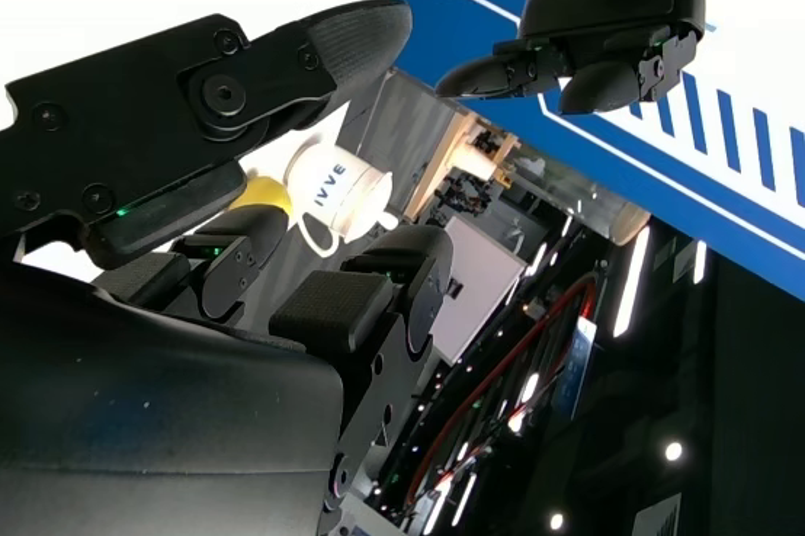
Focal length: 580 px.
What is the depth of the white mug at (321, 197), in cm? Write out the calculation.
Real span ≈ 10.8 cm
Endpoints: (287, 179), (373, 224)
Span in the image = √((373 − 287)² + (224 − 179)²) = 97 px
Distance from the camera = focal length × real span ÷ span in the image = 580 × 10.8 ÷ 97 = 64.6 cm
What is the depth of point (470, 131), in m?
1.461
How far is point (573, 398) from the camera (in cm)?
380.5
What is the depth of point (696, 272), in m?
3.709
